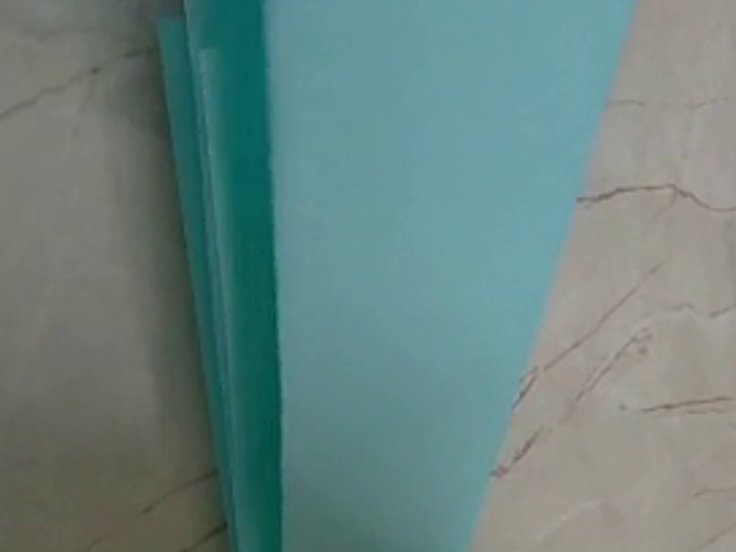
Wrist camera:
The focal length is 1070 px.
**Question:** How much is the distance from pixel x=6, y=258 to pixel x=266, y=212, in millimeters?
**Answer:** 19

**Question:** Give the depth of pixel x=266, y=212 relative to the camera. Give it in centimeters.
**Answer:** 7.9

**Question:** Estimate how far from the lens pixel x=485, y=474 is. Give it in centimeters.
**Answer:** 9.6

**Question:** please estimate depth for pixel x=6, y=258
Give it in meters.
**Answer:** 0.069

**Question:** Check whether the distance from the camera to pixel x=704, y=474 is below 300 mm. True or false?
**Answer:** True

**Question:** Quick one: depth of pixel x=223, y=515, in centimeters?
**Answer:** 8.1

